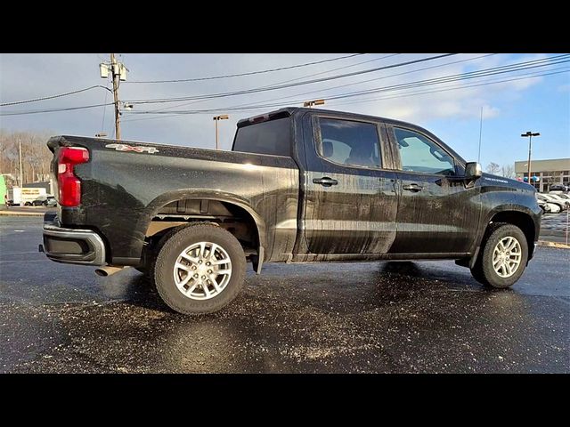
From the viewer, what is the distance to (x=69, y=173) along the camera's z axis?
9.57ft

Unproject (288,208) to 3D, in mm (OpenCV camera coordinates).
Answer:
(31, -48, 3604)

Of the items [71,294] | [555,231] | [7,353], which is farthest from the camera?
[555,231]

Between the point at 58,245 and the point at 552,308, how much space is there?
4.82 metres

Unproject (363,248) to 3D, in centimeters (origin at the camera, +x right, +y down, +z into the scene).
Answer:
(85, 38, 395)

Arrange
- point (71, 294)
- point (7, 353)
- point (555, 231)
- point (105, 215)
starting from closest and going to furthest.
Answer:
point (7, 353) < point (105, 215) < point (71, 294) < point (555, 231)

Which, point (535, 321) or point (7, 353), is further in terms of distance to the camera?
point (535, 321)

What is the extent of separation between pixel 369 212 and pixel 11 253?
6.51m

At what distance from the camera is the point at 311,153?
3.74 meters

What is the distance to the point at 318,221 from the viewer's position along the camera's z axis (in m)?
3.71

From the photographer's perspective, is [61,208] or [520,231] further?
[520,231]

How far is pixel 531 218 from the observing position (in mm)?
4758

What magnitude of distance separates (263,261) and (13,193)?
161 feet

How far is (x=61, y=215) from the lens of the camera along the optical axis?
9.81 ft

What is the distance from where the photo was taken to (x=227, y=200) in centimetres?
335

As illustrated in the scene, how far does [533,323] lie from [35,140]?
89.3m

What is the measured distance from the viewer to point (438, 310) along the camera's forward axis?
370 centimetres

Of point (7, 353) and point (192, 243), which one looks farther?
point (192, 243)

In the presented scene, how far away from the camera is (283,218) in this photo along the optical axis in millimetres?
3600

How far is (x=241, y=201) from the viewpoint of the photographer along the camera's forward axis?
3.40 metres

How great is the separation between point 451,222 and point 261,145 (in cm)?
241

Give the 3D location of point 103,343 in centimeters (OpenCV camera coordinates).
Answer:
(-134, 97, 272)

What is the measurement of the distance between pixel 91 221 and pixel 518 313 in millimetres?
4079
